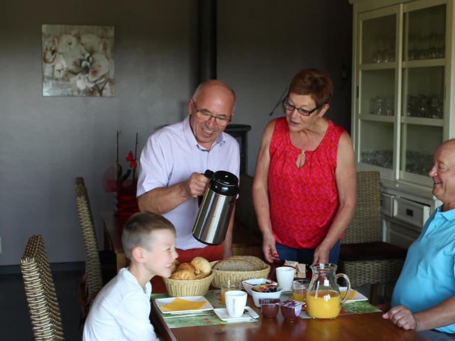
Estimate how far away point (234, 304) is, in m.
1.990
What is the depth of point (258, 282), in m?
2.281
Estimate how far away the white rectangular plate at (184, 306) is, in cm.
213.1
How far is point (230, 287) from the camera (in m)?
2.273
